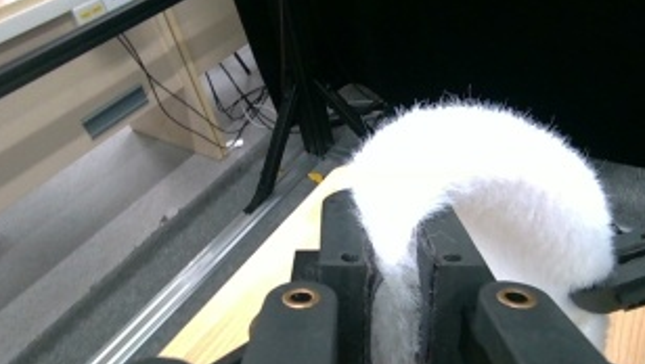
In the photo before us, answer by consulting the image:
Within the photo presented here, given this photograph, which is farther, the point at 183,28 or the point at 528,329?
the point at 183,28

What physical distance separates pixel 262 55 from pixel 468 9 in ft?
1.973

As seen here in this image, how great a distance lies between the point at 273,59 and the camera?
1.421 m

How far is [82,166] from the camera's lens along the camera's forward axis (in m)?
1.857

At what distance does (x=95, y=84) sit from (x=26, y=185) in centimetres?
32.6

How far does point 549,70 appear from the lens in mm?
1195

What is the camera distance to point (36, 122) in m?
1.196

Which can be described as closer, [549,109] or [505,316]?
[505,316]

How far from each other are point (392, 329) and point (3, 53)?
50.79 inches

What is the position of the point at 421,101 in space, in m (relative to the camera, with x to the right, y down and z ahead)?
(0.343, -0.275, 1.564)

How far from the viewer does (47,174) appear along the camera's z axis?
4.110 feet

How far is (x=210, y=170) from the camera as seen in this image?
1688mm

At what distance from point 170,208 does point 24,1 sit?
714 millimetres

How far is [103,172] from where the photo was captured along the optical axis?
1.798 m

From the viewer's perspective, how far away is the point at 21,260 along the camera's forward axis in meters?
1.499

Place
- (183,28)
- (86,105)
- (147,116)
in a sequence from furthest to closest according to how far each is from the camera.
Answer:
(147,116)
(183,28)
(86,105)

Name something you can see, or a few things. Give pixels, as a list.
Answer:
- white fabric [476,174]

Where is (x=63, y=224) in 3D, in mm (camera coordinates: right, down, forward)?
(-901, 151, 1599)
